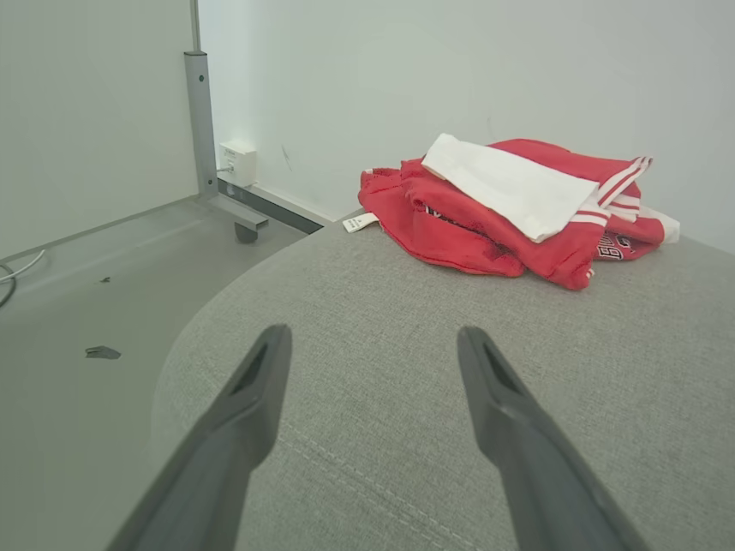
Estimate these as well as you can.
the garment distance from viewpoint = 33 cm
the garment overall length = 13 cm
